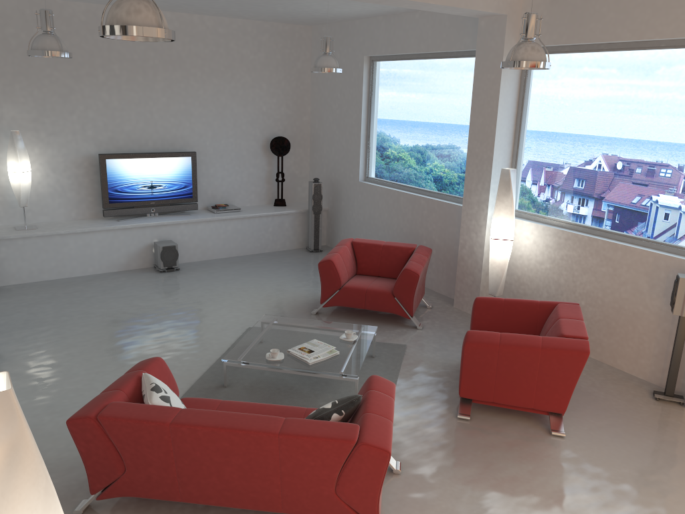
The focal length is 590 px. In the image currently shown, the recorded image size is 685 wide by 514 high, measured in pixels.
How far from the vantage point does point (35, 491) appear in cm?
146

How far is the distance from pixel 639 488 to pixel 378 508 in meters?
1.92

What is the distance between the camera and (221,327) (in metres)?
6.38

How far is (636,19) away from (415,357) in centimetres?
363

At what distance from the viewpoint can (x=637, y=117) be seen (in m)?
5.39

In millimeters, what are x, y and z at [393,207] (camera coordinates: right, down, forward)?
(719, -691, 8339)

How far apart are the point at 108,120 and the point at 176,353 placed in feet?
13.5

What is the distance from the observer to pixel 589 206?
5.91 m

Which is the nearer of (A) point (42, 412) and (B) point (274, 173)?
(A) point (42, 412)

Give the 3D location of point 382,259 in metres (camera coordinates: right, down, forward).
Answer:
(0.48, 0.03, 7.10)

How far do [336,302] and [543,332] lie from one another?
7.87 feet

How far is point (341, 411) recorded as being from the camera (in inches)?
136

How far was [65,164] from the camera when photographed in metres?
8.07

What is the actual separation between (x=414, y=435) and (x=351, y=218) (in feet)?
17.0

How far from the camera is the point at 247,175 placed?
9569mm

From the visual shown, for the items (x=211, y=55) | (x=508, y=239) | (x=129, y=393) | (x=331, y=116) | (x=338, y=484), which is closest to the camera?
(x=338, y=484)

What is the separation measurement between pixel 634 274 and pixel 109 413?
4.59 meters

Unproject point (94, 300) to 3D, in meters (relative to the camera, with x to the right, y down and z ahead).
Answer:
(-2.95, 0.51, 7.07)

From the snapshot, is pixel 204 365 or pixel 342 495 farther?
pixel 204 365

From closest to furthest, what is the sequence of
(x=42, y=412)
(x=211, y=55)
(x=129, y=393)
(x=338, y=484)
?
(x=338, y=484)
(x=129, y=393)
(x=42, y=412)
(x=211, y=55)

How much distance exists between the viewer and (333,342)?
212 inches

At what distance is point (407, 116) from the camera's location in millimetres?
8057
